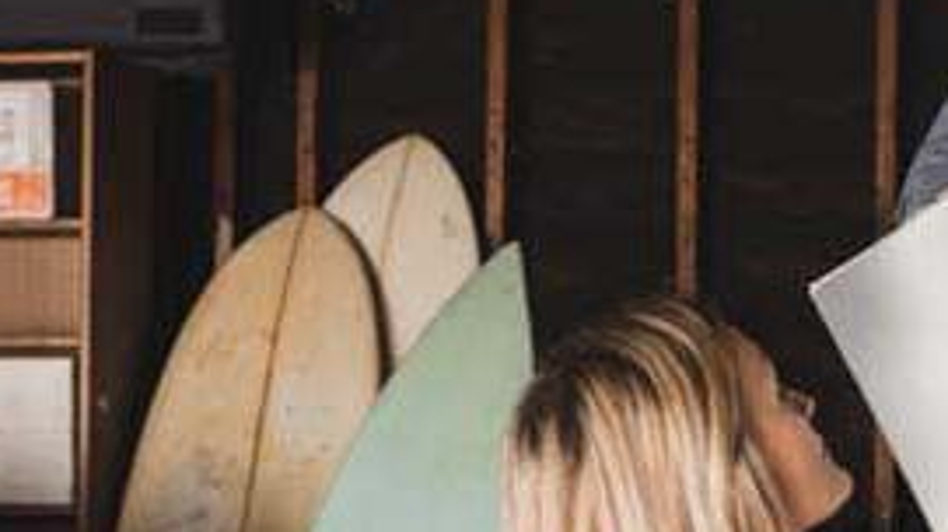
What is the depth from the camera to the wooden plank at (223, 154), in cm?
430.9
